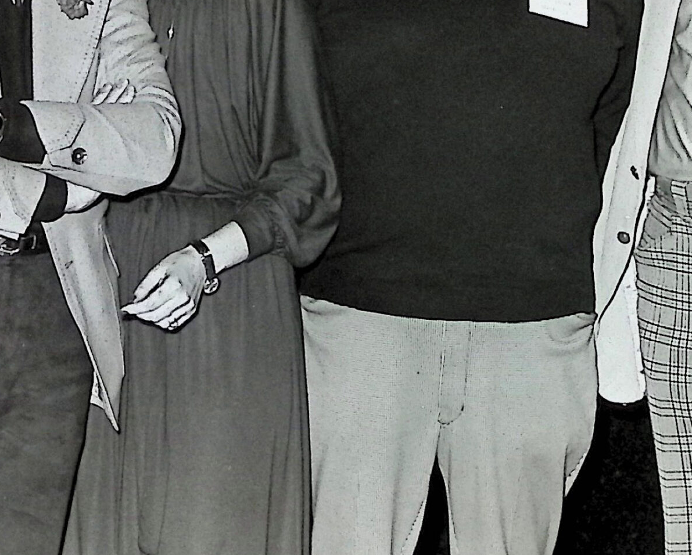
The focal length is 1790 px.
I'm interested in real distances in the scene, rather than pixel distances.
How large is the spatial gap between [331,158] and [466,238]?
261mm

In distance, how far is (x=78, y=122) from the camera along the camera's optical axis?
2.66 meters

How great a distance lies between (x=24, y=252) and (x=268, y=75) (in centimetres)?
49

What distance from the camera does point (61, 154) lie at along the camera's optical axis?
104 inches

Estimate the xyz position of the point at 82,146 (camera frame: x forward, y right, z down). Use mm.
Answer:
(2659, -394, -196)

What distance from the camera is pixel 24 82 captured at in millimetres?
2717

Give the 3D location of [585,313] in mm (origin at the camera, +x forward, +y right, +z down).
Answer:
(3052, 400, 60)

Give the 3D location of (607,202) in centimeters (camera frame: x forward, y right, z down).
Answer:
(314, 45, -13)

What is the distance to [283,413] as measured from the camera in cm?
290

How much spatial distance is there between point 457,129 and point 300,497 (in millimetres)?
652

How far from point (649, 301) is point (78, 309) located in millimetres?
1016

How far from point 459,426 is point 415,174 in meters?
0.42

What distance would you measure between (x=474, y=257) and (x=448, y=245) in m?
0.05

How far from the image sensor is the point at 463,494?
2970 millimetres

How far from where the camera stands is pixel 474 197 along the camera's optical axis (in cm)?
295

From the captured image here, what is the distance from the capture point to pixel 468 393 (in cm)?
295

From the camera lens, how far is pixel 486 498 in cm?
296

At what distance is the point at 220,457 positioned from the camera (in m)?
2.85
